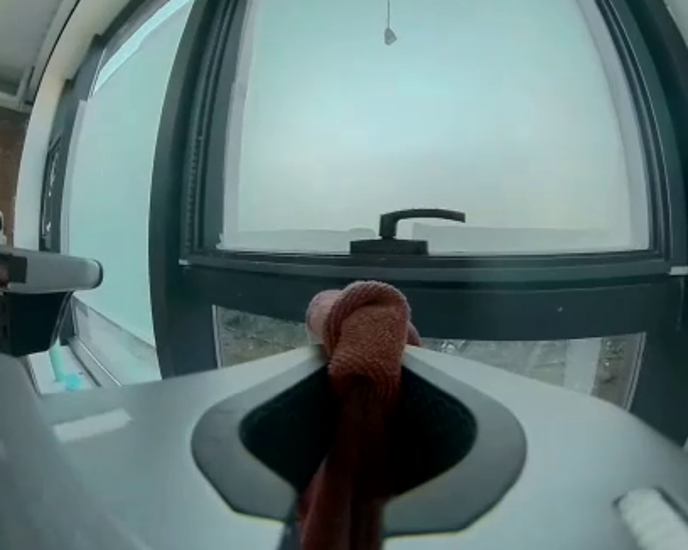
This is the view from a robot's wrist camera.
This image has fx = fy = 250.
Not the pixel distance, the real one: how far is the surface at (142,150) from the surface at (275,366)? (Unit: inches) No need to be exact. approximately 39 inches
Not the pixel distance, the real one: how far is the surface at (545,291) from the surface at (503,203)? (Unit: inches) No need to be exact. approximately 6 inches
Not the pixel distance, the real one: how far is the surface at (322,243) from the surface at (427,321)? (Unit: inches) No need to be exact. approximately 9 inches
